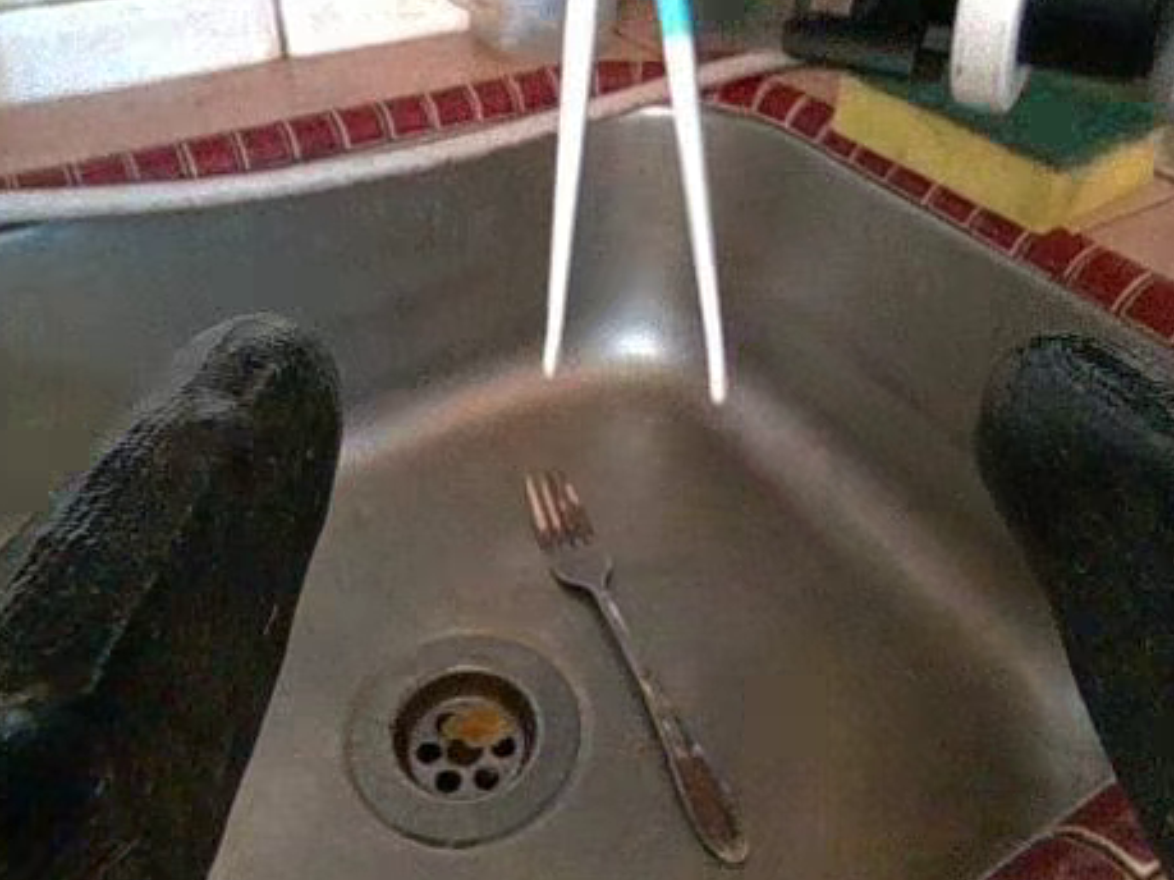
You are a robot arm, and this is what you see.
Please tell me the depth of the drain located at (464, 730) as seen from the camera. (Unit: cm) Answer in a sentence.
The range from the camera to the drain located at (464, 730) is 36.8 centimeters.
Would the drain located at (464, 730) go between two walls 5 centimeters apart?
nope
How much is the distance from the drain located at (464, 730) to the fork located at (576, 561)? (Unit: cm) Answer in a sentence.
A string stretched from the drain located at (464, 730) to the fork located at (576, 561) would measure 8.2 centimeters.
